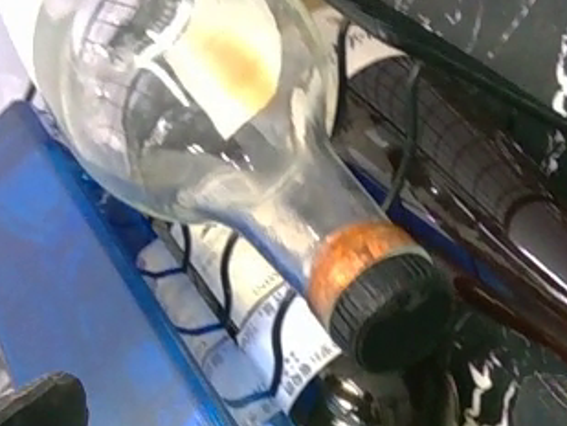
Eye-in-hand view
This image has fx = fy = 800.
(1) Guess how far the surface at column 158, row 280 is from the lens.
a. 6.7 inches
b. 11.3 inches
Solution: b.
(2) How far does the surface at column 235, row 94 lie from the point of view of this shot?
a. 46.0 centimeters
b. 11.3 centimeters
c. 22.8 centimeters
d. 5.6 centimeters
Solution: c.
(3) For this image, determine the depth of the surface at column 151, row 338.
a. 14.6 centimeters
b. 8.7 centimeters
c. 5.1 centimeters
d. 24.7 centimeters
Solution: d.
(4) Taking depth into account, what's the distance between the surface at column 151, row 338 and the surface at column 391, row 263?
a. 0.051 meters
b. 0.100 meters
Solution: b.
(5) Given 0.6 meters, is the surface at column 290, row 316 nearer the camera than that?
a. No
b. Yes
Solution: b.
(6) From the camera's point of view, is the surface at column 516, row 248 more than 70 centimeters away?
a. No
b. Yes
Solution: a.
